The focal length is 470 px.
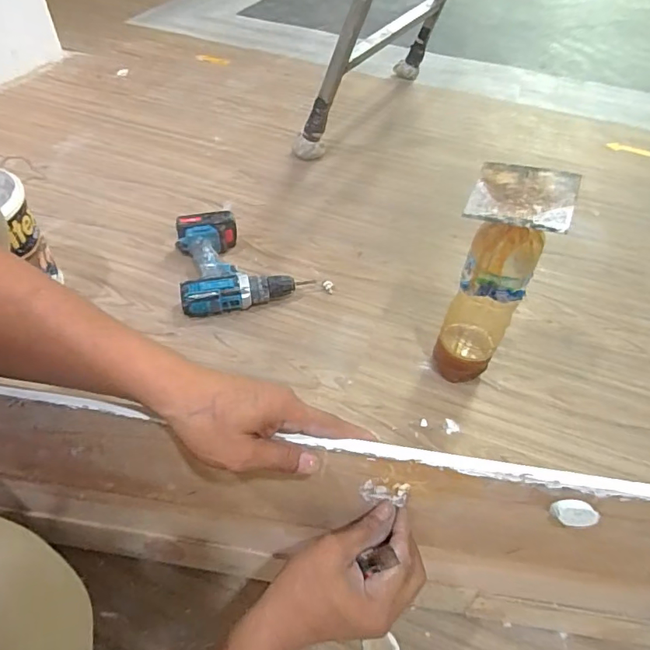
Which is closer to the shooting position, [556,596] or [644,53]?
[556,596]

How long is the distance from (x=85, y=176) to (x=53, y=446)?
788 mm

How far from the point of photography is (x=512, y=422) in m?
0.685

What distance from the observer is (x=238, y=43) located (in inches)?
62.03

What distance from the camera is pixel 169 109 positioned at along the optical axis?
125.4 cm

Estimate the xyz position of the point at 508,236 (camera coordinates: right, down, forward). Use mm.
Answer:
(211, -102, 539)

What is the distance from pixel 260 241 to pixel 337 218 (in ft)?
0.575

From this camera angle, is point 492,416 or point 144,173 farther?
point 144,173

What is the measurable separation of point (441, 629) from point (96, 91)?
4.724 feet

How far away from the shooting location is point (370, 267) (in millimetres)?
898

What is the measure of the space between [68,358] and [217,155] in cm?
90.0

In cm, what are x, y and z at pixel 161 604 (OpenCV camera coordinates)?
(-18.0, 30.7, 51.4)

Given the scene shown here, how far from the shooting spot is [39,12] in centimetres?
135.6

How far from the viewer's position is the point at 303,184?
3.459 feet

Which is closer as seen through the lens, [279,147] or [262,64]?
[279,147]

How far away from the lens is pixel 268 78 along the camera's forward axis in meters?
1.402

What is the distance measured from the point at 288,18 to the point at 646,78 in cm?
129.6

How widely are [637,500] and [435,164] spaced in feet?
3.169

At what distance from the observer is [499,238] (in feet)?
1.784

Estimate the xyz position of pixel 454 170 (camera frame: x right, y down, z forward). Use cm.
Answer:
(31.4, -37.4, 113.7)

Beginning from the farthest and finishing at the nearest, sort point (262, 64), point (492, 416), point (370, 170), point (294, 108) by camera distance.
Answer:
1. point (262, 64)
2. point (294, 108)
3. point (370, 170)
4. point (492, 416)

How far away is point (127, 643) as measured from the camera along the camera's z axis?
0.490 metres

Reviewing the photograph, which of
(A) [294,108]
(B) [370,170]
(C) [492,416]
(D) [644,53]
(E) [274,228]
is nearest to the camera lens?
(C) [492,416]
